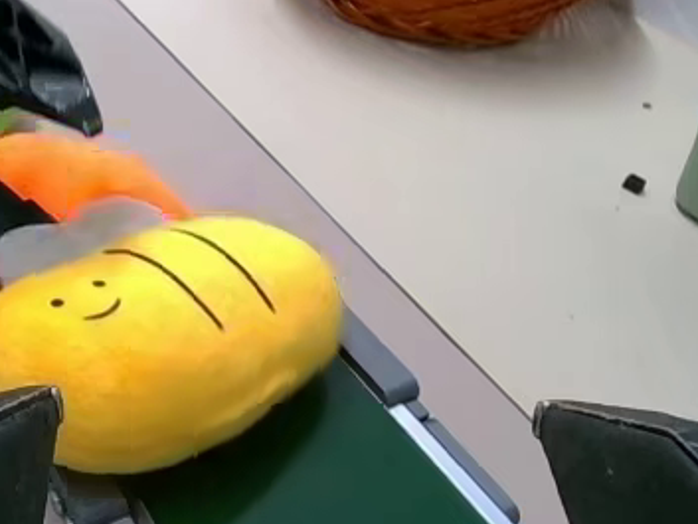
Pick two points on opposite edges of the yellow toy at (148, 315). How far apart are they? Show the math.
True size ~ 6.7 cm
Opposite edges: (120, 242), (201, 452)
Size in the image = sqrt((201 - 120)**2 + (452 - 242)**2) = 225 px
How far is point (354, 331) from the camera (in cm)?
26.6
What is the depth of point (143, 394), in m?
0.199
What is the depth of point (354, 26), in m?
0.573
